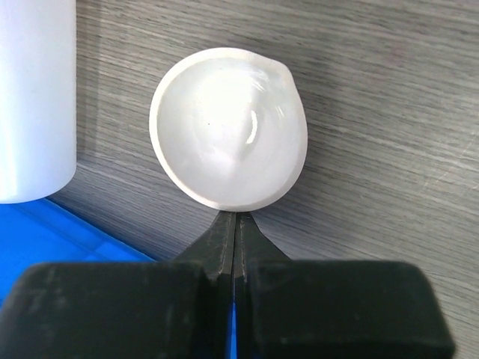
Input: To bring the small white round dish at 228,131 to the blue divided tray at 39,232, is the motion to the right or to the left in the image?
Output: left
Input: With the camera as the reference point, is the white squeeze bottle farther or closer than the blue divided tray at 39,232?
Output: closer
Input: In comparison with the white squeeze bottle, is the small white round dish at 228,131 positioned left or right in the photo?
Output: right
